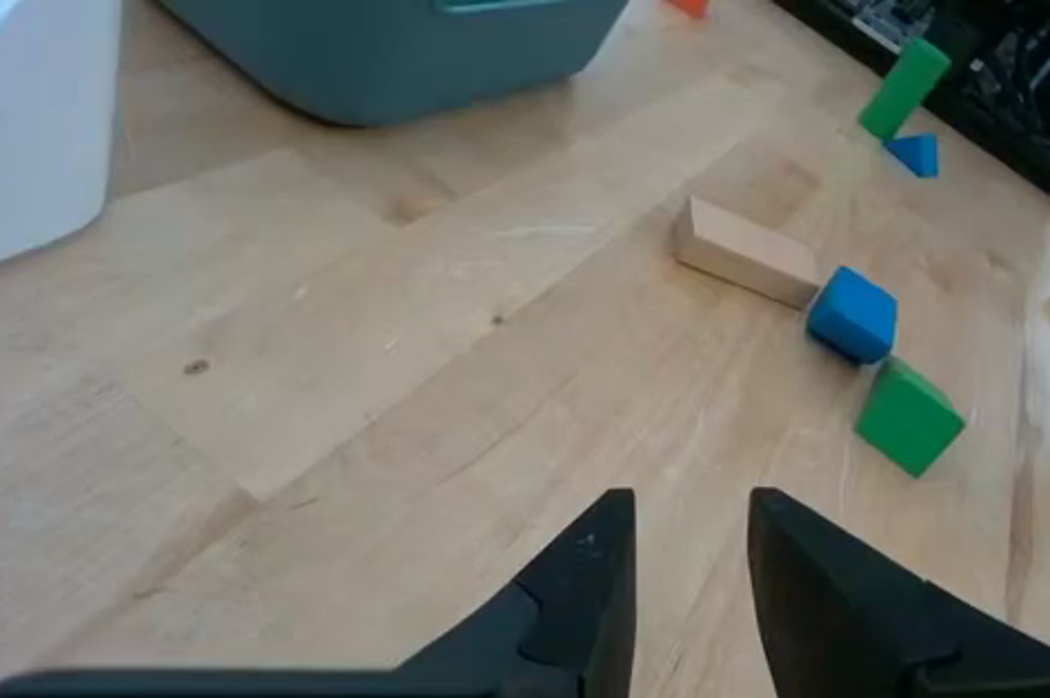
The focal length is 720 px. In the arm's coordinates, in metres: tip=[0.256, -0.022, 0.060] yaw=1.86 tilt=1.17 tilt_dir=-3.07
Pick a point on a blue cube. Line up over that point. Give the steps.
Blue cube: pixel (853, 310)
Going straight down, the gripper lands at: (525, 694)
Offset right in the picture ≈ 0.110 m
Offset up in the picture ≈ 0.163 m
Picture right, in the arm's axes = (cos(yaw), sin(yaw)) = (cos(1.86), sin(1.86)) = (-0.285, 0.958)
Picture up, in the arm's axes = (-sin(yaw), cos(yaw)) = (-0.958, -0.285)
Move = offset right × picture right + offset up × picture up = 0.110 × (-0.285, 0.958) + 0.163 × (-0.958, -0.285) = (-0.188, 0.059) m
Goal = tip + move = (0.256, -0.022) + (-0.188, 0.059) = (0.068, 0.037) m
Distance to move = √((-0.188)² + 0.059²) = 0.197 m
Already lined up (within 0.02 m)? 0.197 ≥ 0.02, so no
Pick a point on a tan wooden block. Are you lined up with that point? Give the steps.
Tan wooden block: pixel (744, 254)
Going straight down, the gripper lands at: (525, 694)
Offset right in the picture ≈ 0.067 m
Offset up in the picture ≈ 0.182 m
Picture right, in the arm's axes = (cos(yaw), sin(yaw)) = (cos(1.86), sin(1.86)) = (-0.285, 0.958)
Picture up, in the arm's axes = (-sin(yaw), cos(yaw)) = (-0.958, -0.285)
Move = offset right × picture right + offset up × picture up = 0.067 × (-0.285, 0.958) + 0.182 × (-0.958, -0.285) = (-0.193, 0.012) m
Goal = tip + move = (0.256, -0.022) + (-0.193, 0.012) = (0.063, -0.010) m
Distance to move = √((-0.193)² + 0.012²) = 0.193 m
Lined up (within 0.02 m)? 0.193 ≥ 0.02, so no
